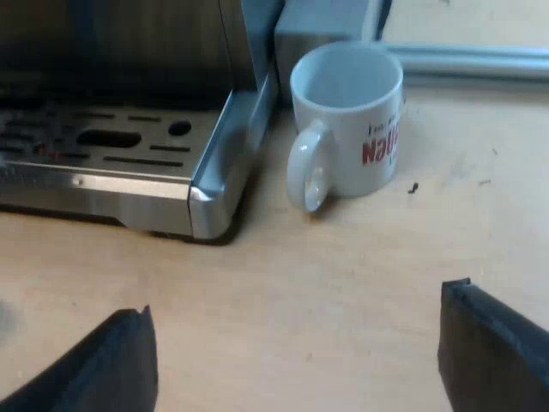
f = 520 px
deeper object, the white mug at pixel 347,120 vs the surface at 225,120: surface at 225,120
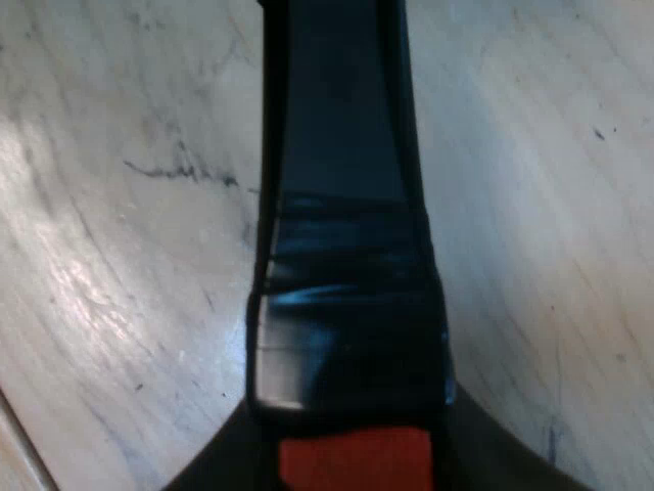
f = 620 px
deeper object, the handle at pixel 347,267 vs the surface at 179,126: surface at 179,126
